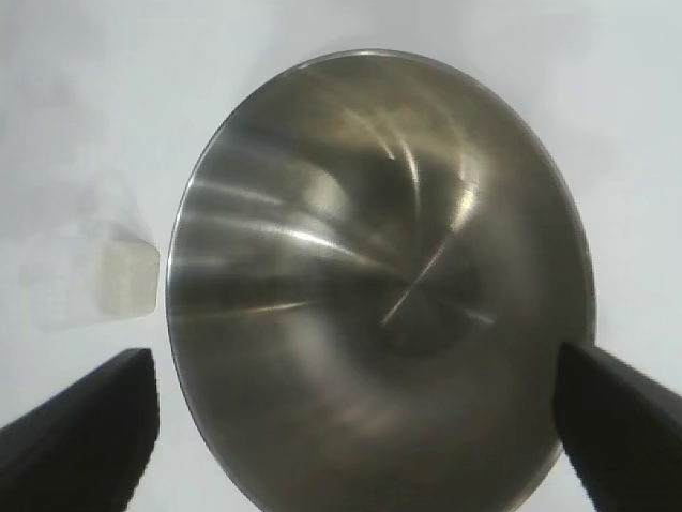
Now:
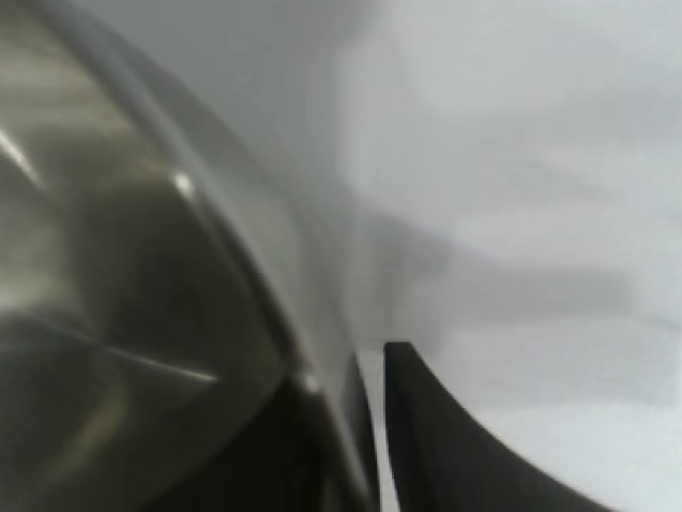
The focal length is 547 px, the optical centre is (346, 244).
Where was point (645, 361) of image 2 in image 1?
[610, 317]
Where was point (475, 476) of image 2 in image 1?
on the gripper
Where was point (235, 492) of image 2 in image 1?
on the gripper
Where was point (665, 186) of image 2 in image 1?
[606, 227]
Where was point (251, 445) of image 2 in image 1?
on the gripper
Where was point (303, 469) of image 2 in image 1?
on the gripper
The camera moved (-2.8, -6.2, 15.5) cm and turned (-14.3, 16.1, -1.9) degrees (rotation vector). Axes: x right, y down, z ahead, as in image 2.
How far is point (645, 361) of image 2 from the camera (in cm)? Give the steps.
Match in image 1: (610, 317)
Lens distortion: small
Without the rotation = (610, 317) rotated by (14.3, -16.1, 1.9) degrees = (438, 184)
Shift in x = 438 - 645 = -207 px
Pixels from centre = 438 - 346 = 92 px
Depth = (focal length × move right - pixels from centre × move ahead) / shift = (547 × (-2.8) - 92 × 15.5) / (-207) = (-1531.6 - 1426) / (-207) = -2957.6 / (-207) = 14.3 cm
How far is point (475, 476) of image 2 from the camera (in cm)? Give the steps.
Match in image 1: it moves with the camera, so can't triangulate
Depth ≈ 7.0 cm
